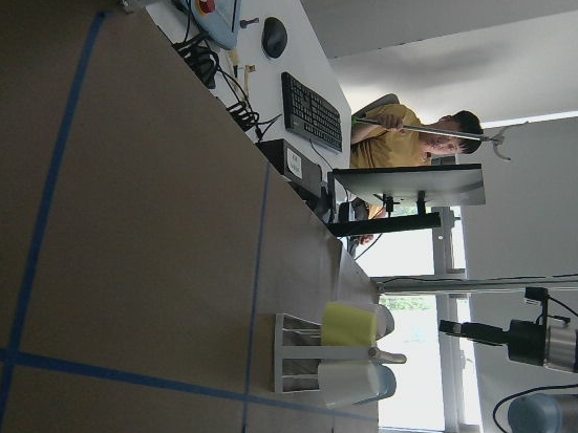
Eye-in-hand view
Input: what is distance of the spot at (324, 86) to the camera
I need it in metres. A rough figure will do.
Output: 1.57
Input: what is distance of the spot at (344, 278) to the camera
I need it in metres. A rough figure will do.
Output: 1.23
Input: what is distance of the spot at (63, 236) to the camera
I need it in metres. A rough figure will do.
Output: 0.45
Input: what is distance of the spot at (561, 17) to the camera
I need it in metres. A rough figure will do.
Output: 2.06
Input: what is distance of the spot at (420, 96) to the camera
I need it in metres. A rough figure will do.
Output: 2.66
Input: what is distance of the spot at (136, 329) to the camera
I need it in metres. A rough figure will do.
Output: 0.52
